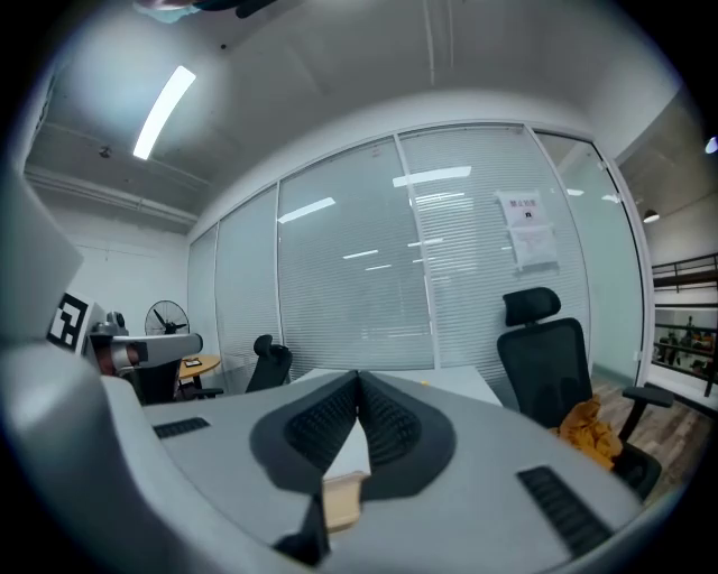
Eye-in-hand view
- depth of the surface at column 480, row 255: 829 millimeters
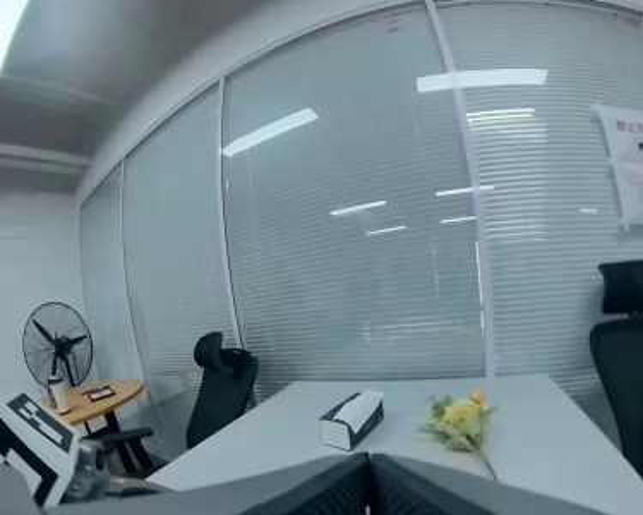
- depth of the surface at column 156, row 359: 1538 millimeters
